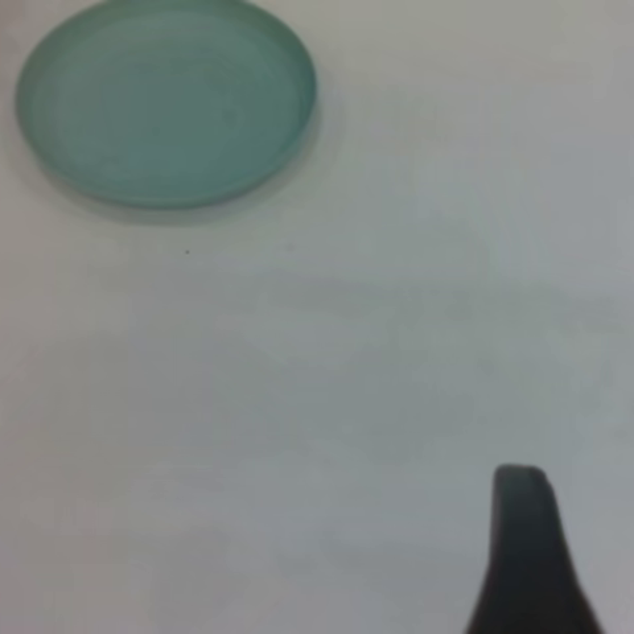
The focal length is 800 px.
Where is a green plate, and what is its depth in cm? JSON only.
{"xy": [157, 102], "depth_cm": 57.8}
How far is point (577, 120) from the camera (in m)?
0.596
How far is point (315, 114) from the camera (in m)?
0.584
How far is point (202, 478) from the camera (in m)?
0.440
